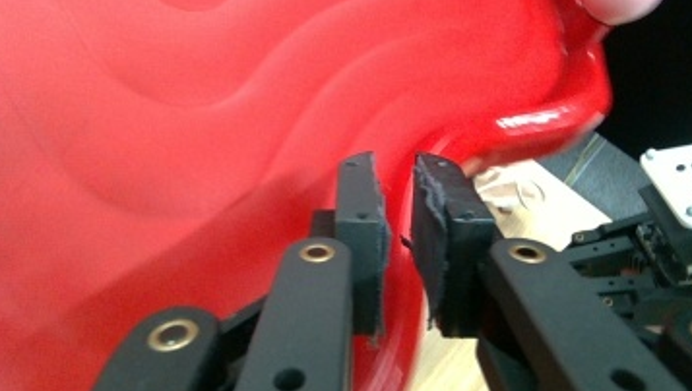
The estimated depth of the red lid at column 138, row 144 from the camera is 10.7 cm.
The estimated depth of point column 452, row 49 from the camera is 16.7 cm.
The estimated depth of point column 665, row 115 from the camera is 114.9 cm.
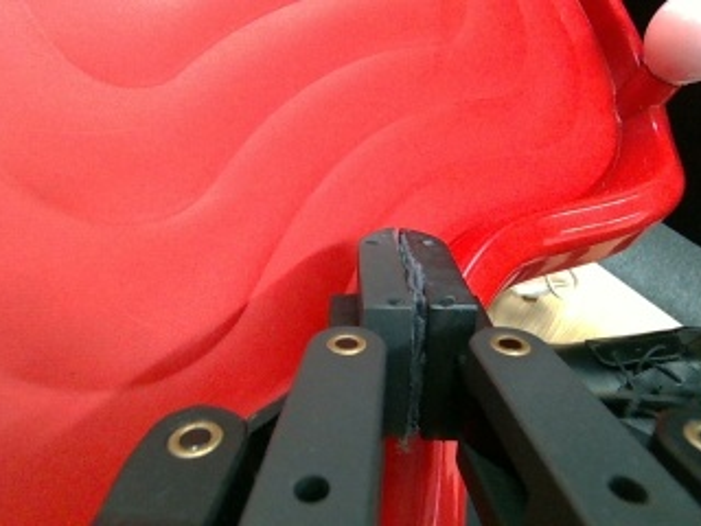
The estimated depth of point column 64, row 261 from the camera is 8.8 cm.
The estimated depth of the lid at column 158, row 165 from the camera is 10.0 cm.
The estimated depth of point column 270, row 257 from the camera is 10.9 cm.
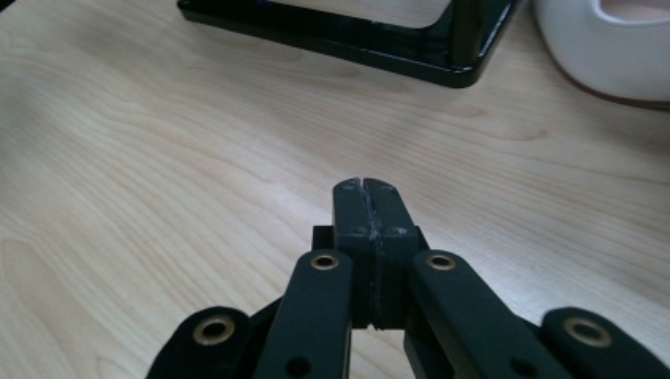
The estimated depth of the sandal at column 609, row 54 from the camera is 16.0 cm.
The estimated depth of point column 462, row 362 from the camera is 5.1 cm.
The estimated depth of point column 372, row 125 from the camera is 20.7 cm.
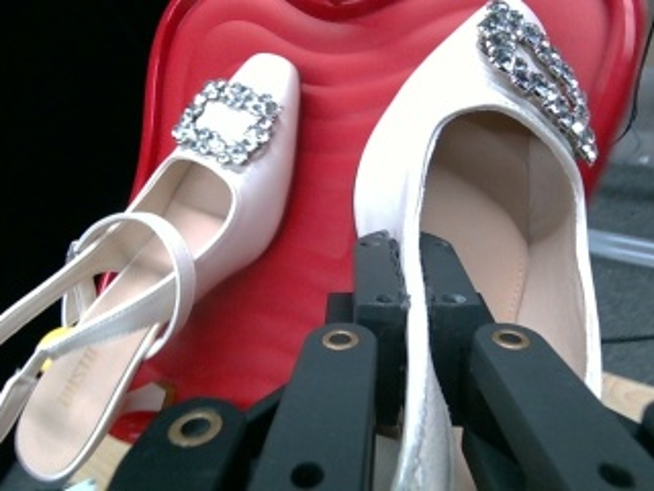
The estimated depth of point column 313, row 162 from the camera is 24.4 cm.
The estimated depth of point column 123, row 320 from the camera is 19.9 cm.
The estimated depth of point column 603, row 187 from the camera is 138.6 cm.
